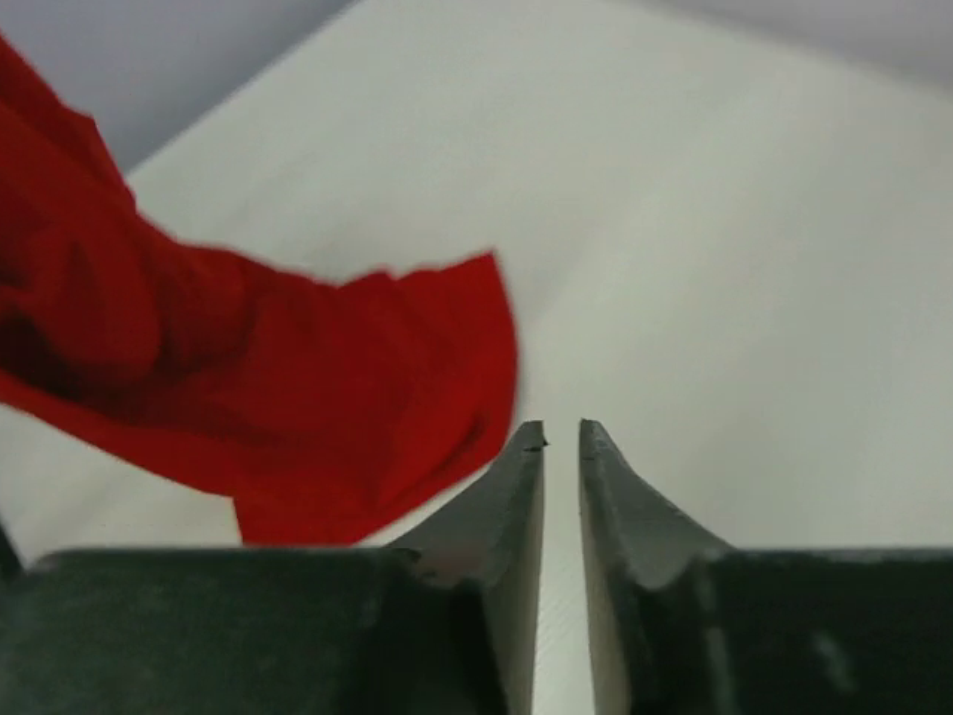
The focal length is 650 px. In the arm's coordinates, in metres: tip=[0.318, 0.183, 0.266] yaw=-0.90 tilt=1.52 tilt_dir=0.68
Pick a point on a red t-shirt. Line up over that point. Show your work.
Red t-shirt: at (311, 404)
Spot straight below the gripper: (637, 658)
Gap right in the image ≈ -0.215 m
Gap up in the image ≈ 0.167 m
Image right, in the arm's axes = (cos(yaw), sin(yaw)) = (cos(-0.90), sin(-0.90)) = (0.622, -0.783)
Image up, in the arm's axes = (-sin(yaw), cos(yaw)) = (0.783, 0.622)
Move = gap right × image right + gap up × image up = -0.215 × (0.622, -0.783) + 0.167 × (0.783, 0.622) = (-0.003, 0.272) m
Goal = tip + move = (0.318, 0.183) + (-0.003, 0.272) = (0.315, 0.455) m
Distance to move = √((-0.003)² + 0.272²) = 0.272 m
Lined up before moving (within 0.02 m)? 0.272 ≥ 0.02, so no
